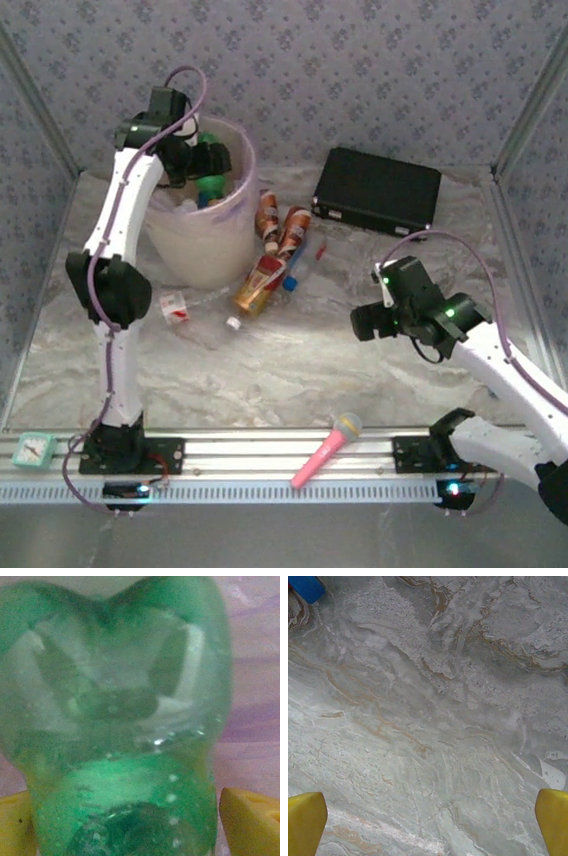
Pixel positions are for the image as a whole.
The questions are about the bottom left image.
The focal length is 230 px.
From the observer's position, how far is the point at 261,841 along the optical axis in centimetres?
6.7

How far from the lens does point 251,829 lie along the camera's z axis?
0.236 ft

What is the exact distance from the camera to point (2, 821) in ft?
0.21

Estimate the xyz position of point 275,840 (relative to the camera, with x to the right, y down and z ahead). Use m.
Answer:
(0.035, 0.032, 0.061)

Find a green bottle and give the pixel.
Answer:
(107,722)

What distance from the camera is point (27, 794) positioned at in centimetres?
8.2

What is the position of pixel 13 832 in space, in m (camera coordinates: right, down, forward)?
(-0.040, 0.037, 0.069)

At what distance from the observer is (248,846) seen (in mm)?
74

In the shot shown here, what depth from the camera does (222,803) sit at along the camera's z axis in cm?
9.2

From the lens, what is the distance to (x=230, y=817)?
8.6 cm

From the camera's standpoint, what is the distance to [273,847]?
0.06m
